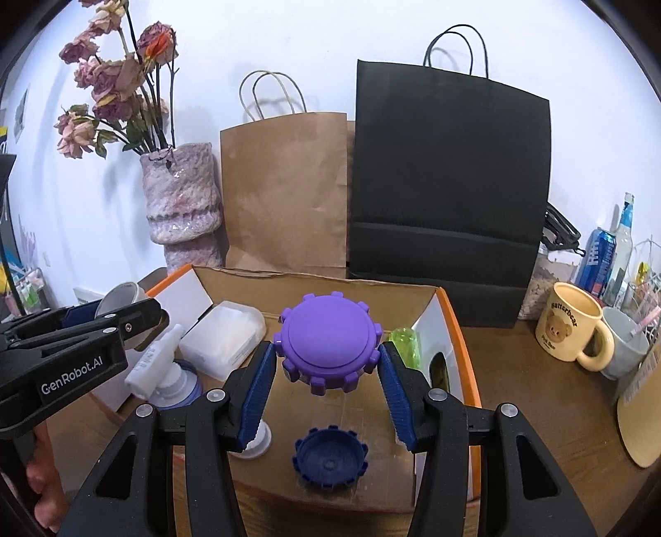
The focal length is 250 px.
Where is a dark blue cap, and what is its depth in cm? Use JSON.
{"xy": [331, 461], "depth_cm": 15.0}
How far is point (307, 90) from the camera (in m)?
0.306
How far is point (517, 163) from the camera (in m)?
0.208
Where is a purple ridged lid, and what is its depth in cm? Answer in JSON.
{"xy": [329, 341], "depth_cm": 11.3}
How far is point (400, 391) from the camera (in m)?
0.082
